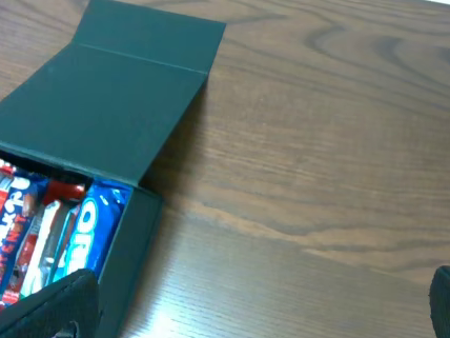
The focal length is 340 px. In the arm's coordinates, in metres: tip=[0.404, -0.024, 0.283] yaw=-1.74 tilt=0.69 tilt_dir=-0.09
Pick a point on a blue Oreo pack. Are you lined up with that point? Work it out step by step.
Blue Oreo pack: at (107, 196)
Going straight down, the gripper lands at: (277, 269)
Gap right in the picture ≈ -0.163 m
Gap up in the picture ≈ 0.068 m
Picture right, in the arm's axes = (cos(yaw), sin(yaw)) = (cos(-1.74), sin(-1.74)) = (-0.168, -0.986)
Picture up, in the arm's axes = (-sin(yaw), cos(yaw)) = (0.986, -0.168)
Move = gap right × picture right + gap up × picture up = -0.163 × (-0.168, -0.986) + 0.068 × (0.986, -0.168) = (0.094, 0.149) m
Goal = tip + move = (0.404, -0.024) + (0.094, 0.149) = (0.498, 0.125) m
Length of the move = √(0.094² + 0.149²) = 0.176 m
Lined up (within 0.02 m)? 0.176 ≥ 0.02, so no
